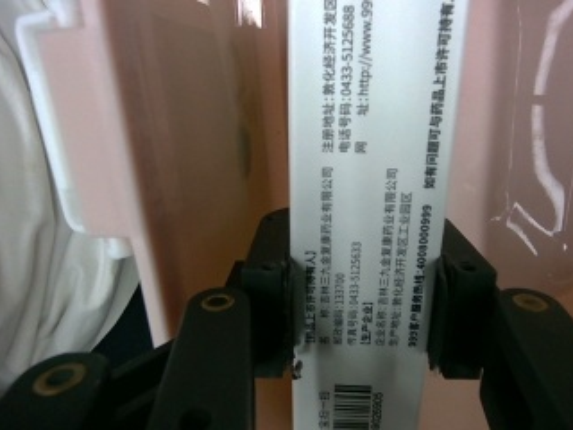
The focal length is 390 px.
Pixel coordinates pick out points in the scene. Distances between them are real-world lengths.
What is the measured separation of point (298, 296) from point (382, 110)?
4.1 centimetres

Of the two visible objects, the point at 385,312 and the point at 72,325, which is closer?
the point at 385,312

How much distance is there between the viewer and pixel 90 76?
0.060 meters

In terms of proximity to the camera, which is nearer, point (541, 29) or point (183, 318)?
point (183, 318)

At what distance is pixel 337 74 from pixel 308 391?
69 mm

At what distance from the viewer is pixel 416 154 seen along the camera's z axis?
0.235ft

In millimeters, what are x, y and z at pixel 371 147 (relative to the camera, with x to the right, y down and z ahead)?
(16, -13, 72)

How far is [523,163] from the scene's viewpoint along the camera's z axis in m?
0.170

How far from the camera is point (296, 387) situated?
8.9 cm

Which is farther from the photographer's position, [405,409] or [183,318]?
[405,409]

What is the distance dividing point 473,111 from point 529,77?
0.026 meters

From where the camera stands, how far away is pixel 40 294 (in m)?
0.242

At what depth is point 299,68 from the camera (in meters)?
0.069

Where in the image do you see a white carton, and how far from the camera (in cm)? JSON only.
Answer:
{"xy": [373, 135], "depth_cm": 7.2}

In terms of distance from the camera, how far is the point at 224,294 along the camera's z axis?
0.233 ft

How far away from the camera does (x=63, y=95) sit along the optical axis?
0.062m

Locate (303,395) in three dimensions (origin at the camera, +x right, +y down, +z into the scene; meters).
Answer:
(0.004, 0.041, 0.089)
